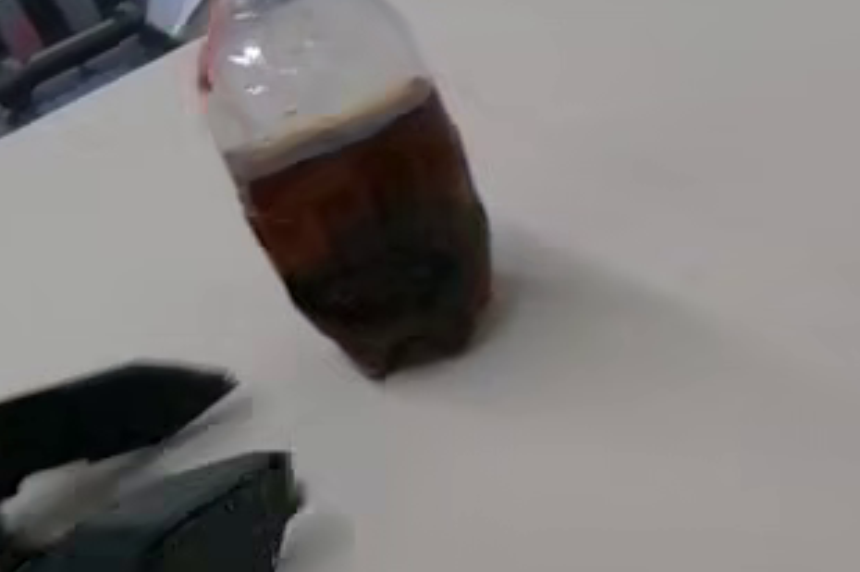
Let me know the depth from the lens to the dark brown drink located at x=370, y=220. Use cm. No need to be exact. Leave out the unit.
33
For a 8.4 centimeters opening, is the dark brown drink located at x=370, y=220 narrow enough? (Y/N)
Y
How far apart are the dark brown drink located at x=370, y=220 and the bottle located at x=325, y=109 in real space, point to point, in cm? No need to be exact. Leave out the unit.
4
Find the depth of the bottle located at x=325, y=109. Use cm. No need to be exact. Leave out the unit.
31
